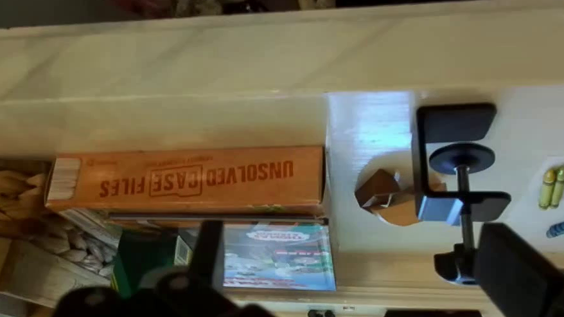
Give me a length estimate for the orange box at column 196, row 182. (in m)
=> 0.247 metres.
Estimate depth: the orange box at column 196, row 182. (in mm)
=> 403 millimetres.
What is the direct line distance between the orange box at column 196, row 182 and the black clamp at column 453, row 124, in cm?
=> 20.7 centimetres.
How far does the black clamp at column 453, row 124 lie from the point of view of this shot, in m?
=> 0.332 metres.
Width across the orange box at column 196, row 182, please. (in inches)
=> 2.2 inches.
